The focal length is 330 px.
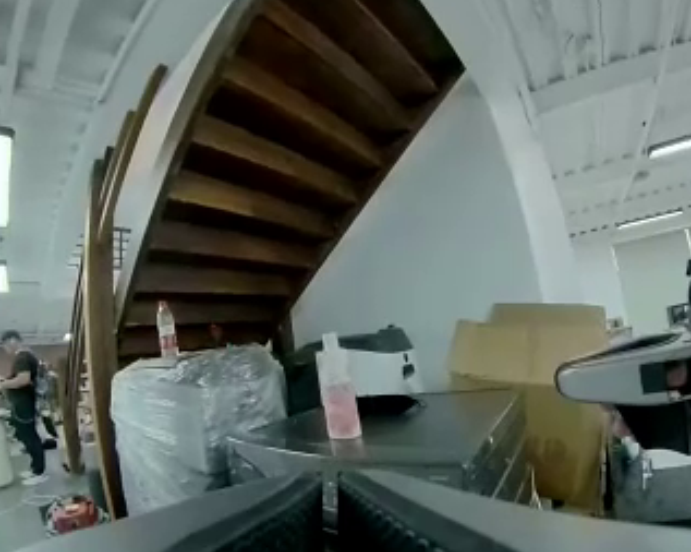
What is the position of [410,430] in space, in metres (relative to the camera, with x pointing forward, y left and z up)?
(0.575, -0.127, -0.291)

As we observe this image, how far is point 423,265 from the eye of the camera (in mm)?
1928

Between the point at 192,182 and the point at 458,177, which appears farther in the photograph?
the point at 458,177

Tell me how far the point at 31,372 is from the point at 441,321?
12.393 feet

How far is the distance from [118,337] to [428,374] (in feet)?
5.98

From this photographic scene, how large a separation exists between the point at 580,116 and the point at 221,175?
2.88m

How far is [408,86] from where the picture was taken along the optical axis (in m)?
1.74

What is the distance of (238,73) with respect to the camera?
1171mm

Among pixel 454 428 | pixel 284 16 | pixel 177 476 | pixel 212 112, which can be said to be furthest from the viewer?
pixel 212 112

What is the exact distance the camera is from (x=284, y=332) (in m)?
2.50

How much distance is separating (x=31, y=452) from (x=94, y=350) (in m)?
2.43

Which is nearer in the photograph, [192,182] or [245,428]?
[245,428]

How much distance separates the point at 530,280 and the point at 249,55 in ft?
5.54

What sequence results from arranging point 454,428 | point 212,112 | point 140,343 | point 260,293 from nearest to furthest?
point 454,428 < point 212,112 < point 140,343 < point 260,293

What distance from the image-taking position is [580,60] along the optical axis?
5.968ft

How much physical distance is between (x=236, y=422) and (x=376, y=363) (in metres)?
0.73

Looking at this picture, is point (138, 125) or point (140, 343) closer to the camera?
point (138, 125)

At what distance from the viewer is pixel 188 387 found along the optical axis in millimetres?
955

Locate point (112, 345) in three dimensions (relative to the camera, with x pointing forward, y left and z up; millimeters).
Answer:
(1493, 1253, -354)

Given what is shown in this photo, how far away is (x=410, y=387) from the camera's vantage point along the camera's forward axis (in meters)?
1.60

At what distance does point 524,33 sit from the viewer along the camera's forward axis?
5.337 feet

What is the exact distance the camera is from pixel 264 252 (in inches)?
76.65

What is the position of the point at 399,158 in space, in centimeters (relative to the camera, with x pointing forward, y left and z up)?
(200.7, -34.0, 73.6)
